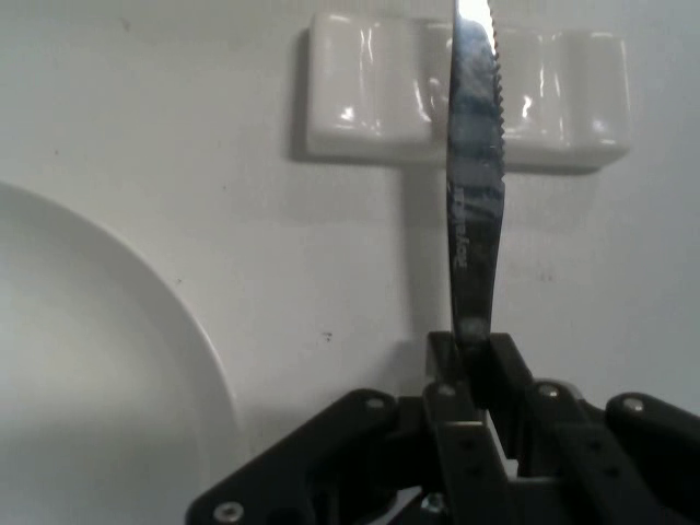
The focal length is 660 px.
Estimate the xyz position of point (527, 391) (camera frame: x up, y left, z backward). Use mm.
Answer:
(-27, -37, -140)

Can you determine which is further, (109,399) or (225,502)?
(109,399)

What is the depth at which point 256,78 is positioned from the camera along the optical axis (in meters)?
0.209

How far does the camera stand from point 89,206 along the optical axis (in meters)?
0.200

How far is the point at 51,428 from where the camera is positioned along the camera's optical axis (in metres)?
0.191

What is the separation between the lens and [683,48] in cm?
22.7

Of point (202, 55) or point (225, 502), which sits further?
point (202, 55)

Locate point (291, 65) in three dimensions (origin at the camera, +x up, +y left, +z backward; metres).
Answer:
(0.062, 0.019, -0.210)

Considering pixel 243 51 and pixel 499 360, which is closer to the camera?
pixel 499 360

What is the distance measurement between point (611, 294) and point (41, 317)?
0.176 meters

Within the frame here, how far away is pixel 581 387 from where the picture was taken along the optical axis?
0.704 ft

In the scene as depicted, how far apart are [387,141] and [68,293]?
103 mm

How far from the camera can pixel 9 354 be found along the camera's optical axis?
0.191 meters

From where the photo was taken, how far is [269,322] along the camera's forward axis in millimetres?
204

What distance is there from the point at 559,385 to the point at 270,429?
9.5 cm

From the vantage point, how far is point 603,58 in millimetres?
208

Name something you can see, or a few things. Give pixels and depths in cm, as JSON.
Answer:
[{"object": "steel table knife", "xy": [475, 185], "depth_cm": 18.6}, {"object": "white plate", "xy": [97, 360], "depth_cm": 19.3}]

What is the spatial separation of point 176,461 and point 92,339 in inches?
1.68
